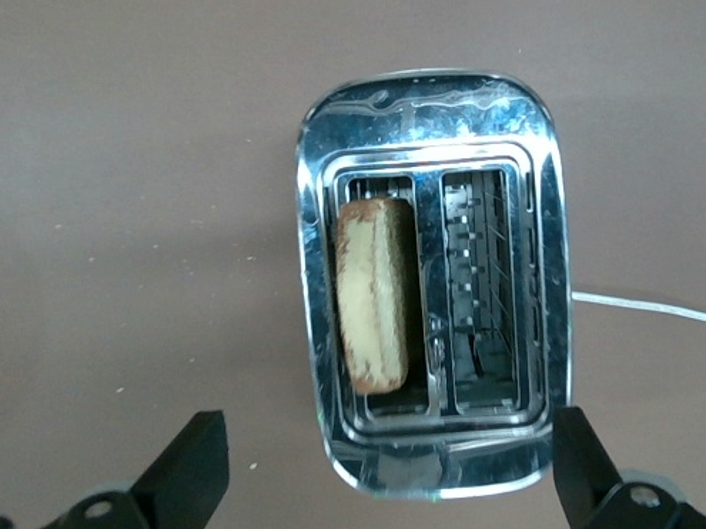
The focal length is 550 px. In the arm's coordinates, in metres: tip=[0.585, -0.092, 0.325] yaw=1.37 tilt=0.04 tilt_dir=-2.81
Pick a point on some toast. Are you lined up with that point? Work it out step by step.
Toast: pixel (377, 295)
Where the gripper would land: (412, 298)
Offset right in the image: about -0.016 m
Offset up in the image: about 0.012 m
Image right, in the arm's axes = (cos(yaw), sin(yaw)) = (cos(1.37), sin(1.37)) = (0.199, 0.980)
Image up, in the arm's axes = (-sin(yaw), cos(yaw)) = (-0.980, 0.199)
Move = offset right * image right + offset up * image up = -0.016 * (0.199, 0.980) + 0.012 * (-0.980, 0.199) = (-0.015, -0.013) m
Goal = tip + move = (0.585, -0.092) + (-0.015, -0.013) = (0.570, -0.105) m
Length of the move = sqrt((-0.015)^2 + (-0.013)^2) = 0.01985 m
Lined up (within 0.02 m)? 0.01985 < 0.02, so yes
